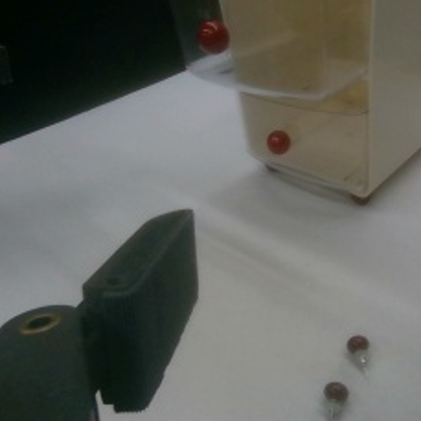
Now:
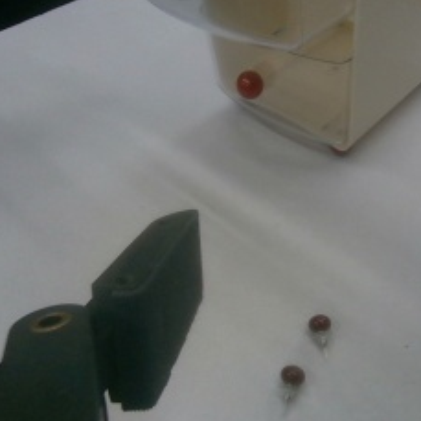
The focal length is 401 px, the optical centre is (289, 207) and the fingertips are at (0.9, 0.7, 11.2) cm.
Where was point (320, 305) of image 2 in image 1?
[356, 329]
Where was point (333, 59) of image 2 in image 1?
[351, 113]
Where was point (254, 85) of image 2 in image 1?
[283, 142]
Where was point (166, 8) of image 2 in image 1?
[207, 78]
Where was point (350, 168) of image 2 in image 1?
[371, 214]
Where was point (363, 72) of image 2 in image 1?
[378, 124]
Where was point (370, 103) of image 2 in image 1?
[385, 154]
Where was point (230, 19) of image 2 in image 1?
[262, 79]
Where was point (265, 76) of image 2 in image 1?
[292, 136]
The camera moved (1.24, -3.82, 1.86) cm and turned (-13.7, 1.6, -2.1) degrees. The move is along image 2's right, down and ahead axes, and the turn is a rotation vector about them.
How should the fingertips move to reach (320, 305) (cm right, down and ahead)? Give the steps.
Match in image 1: (356, 329)
Lens distortion: small
Without the rotation = (356, 329) rotated by (13.7, -1.6, 2.1) degrees = (339, 231)
Parallax in y = 231 - 305 = -74 px
Pixels from centre = 231 - 207 = 24 px
Depth = (focal length * move down - pixels from centre * move ahead) / parallax = (401 * (-3.82) - 24 * 1.86) / (-74) = (-1531.82 - 44.64) / (-74) = -1576.46 / (-74) = 21.3 cm
Right of the camera = (x - centre x) * depth / focal length = (320 - 289) * 21.3 / 401 = 1.6 cm
Down from the camera = (y - centre y) * depth / focal length = (305 - 207) * 21.3 / 401 = 5.2 cm
Offset = (right, down, depth) - fingertips = (1.6, 5.2, 21.3) - (0.9, 0.7, 11.2) = (0.7, 4.5, 10.1) cm
Would the fingertips close on that exact spot? no
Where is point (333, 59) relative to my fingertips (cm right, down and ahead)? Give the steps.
Match in image 1: (351, 113)
Lens distortion: small
Without the rotation = (351, 113) rotated by (13.7, -1.6, 2.1) degrees = (350, 7)
Parallax in y = 7 - 59 = -52 px
Pixels from centre = 7 - 207 = -200 px
Depth = (focal length * move down - pixels from centre * move ahead) / parallax = (401 * (-3.82) - (-200) * 1.86) / (-52) = (-1531.82 - (-372)) / (-52) = -1159.82 / (-52) = 22.3 cm
Right of the camera = (x - centre x) * depth / focal length = (333 - 289) * 22.3 / 401 = 2.4 cm
Down from the camera = (y - centre y) * depth / focal length = (59 - 207) * 22.3 / 401 = -8.2 cm
Offset = (right, down, depth) - fingertips = (2.4, -8.2, 22.3) - (0.9, 0.7, 11.2) = (1.5, -8.9, 11.1) cm
Would the fingertips close on that exact spot? no
